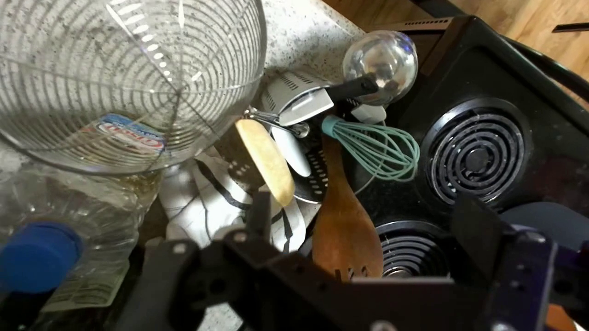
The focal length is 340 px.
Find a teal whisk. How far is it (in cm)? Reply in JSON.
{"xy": [377, 147], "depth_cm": 31.2}
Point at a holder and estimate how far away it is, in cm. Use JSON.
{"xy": [294, 89], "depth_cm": 32.3}
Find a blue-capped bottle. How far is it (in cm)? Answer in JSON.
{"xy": [42, 254], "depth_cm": 21.1}
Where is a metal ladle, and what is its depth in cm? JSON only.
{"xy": [382, 66], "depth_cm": 26.6}
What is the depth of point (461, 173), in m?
0.508
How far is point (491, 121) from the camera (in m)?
0.486
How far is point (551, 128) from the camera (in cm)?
51.1
